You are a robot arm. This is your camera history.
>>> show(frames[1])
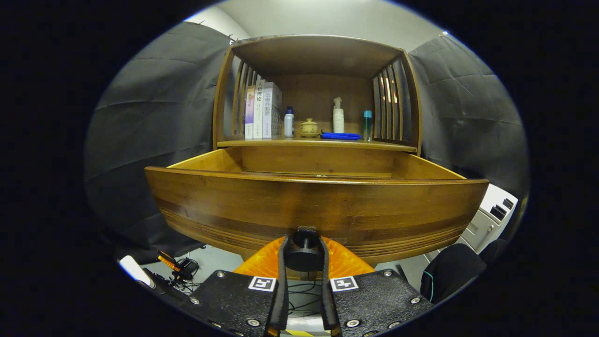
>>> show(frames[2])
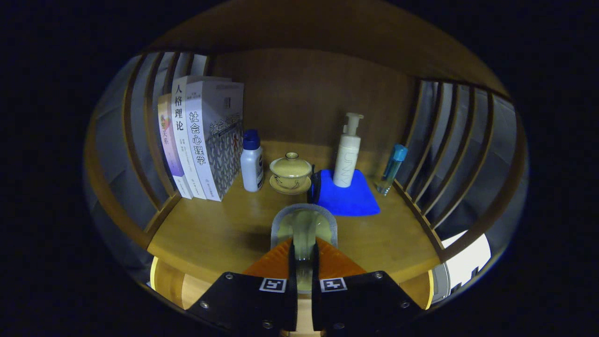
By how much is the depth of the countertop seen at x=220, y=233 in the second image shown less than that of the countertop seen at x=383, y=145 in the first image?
5.1 in
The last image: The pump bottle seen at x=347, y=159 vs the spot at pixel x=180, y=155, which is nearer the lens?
The spot at pixel x=180, y=155
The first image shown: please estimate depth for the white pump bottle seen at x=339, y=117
22.0 in
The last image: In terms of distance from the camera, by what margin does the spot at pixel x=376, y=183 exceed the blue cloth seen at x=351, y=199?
3.6 in
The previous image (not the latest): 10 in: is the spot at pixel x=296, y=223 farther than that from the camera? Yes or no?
No
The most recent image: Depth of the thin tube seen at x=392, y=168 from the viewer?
12.3 in
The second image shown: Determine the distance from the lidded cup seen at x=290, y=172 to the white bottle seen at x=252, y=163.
2.9 in
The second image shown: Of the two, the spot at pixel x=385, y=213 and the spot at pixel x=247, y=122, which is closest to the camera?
The spot at pixel x=385, y=213
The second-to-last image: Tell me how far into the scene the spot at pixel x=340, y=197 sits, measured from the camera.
5.3 in
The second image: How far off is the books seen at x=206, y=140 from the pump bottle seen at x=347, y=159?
10.3 in
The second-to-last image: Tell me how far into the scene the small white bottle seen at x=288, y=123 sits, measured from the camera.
21.5 in
